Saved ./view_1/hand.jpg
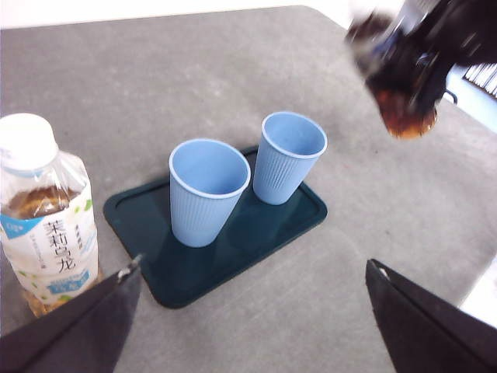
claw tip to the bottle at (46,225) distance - 6.4in
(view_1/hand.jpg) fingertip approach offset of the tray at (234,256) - 10.3in
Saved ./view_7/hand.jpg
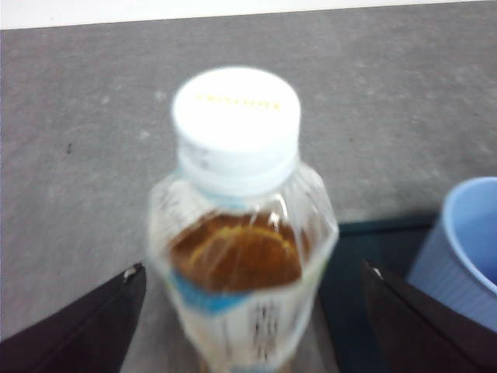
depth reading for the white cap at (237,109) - 3.7in
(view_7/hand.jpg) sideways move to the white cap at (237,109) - 0.2in left
